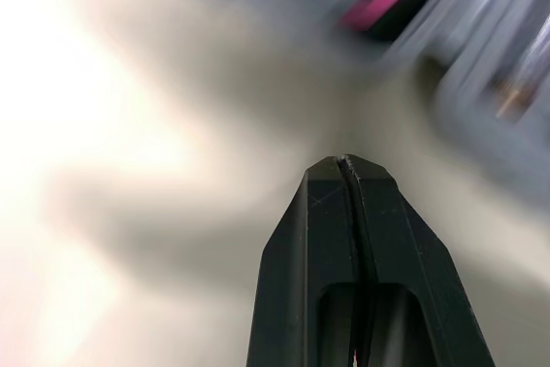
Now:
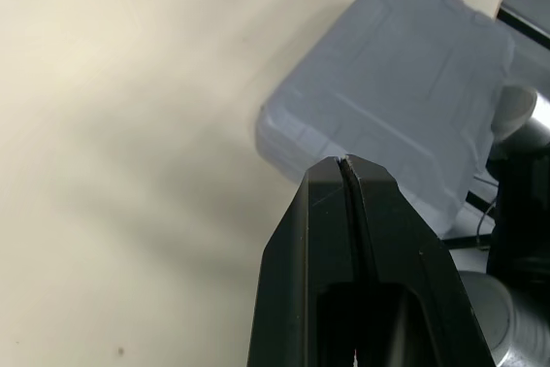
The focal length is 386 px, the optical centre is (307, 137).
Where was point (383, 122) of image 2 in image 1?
out of view
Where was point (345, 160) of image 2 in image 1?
on the gripper
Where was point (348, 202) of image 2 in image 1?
on the gripper
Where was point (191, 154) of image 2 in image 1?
[291, 149]
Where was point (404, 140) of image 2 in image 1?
out of view
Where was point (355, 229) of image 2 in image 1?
on the gripper
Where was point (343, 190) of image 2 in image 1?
on the gripper
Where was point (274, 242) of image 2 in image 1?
on the gripper
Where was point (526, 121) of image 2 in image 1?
out of view
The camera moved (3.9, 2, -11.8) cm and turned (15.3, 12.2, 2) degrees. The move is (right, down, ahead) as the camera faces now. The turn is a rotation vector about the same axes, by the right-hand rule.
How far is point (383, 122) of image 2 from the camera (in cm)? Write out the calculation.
Same point in image 1: out of view, so can't triangulate
Estimated depth ≈ 20.6 cm
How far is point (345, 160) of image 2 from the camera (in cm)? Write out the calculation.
Same point in image 1: it moves with the camera, so can't triangulate
Estimated depth ≈ 8.8 cm
